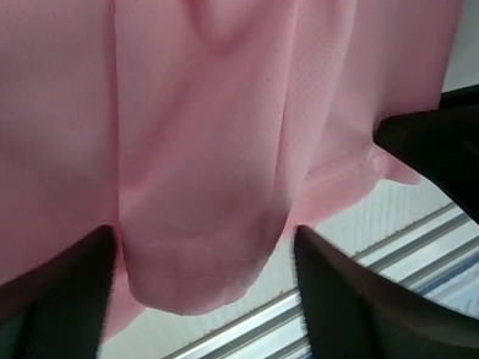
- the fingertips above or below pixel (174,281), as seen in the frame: above
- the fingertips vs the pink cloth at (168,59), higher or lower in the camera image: lower
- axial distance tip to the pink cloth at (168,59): 1 in
